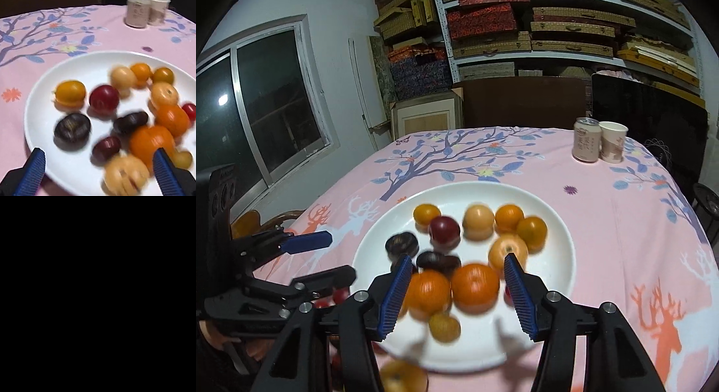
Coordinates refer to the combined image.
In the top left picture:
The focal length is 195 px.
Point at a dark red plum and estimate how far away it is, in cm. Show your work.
Pixel: (106, 147)
Endpoints: (93, 158), (119, 139)
Apparent size = √((119 - 93)² + (158 - 139)²) = 32 px
Real size ≈ 3.2 cm
Depth = focal length × real size / apparent size = 195 × 3.2 / 32 = 19.5 cm
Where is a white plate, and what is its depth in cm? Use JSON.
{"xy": [45, 96], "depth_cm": 24.6}
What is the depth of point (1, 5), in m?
1.050
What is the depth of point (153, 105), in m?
0.252
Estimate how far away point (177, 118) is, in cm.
20.4
